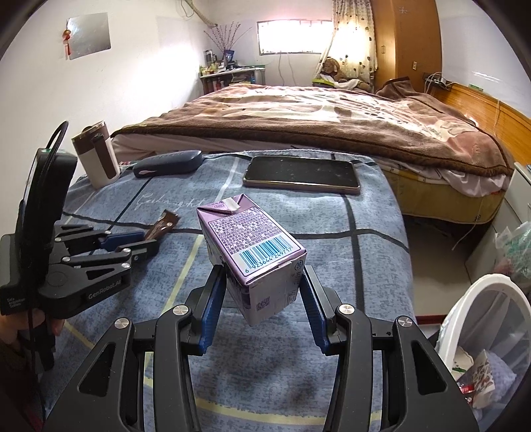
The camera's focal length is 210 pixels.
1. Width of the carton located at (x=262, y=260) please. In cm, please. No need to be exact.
4 centimetres
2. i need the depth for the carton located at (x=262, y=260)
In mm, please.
93 millimetres
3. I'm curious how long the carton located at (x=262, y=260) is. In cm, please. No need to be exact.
8 centimetres
